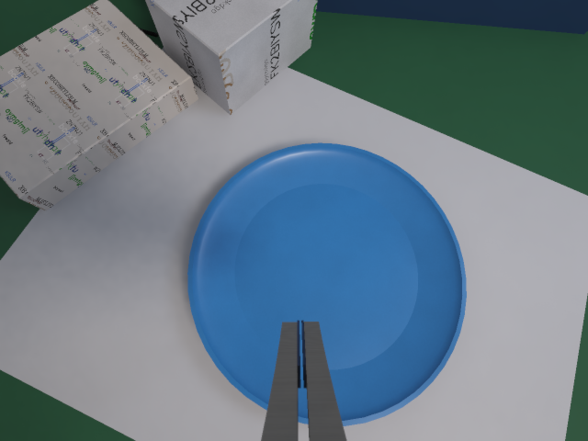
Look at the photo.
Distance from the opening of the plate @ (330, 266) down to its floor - 9 mm
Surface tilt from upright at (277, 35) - 0 degrees
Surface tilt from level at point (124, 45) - 0 degrees
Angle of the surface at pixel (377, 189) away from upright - 74 degrees
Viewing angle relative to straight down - 17 degrees
